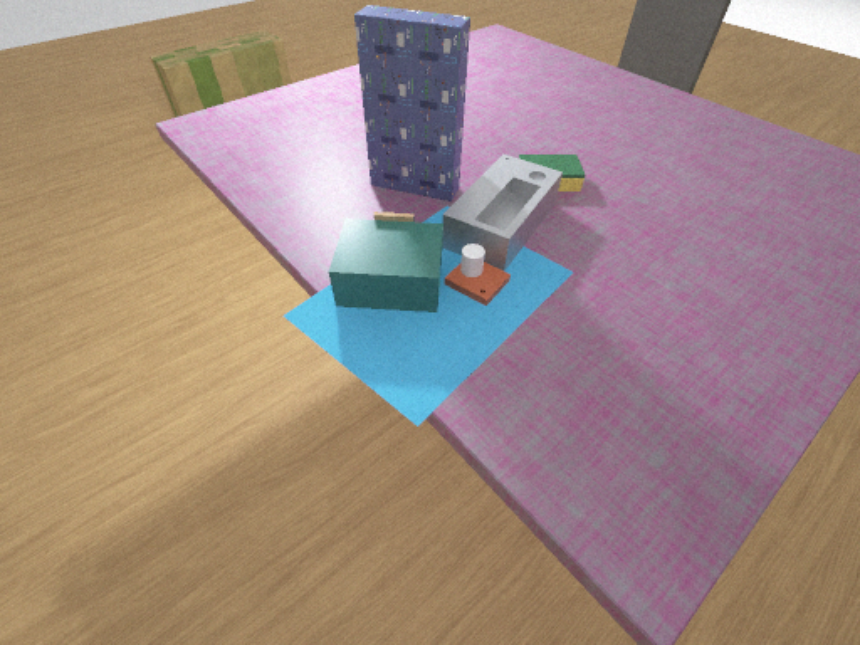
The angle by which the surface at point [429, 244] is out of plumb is 90 deg.
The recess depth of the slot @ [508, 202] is 3 cm.
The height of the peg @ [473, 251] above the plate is 3 cm.
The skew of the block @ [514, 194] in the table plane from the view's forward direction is 31 deg.
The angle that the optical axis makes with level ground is 49 deg.
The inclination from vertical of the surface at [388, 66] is 0 deg.
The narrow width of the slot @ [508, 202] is 4 cm.
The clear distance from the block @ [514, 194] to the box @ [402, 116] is 4 cm.
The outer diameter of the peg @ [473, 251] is 3 cm.
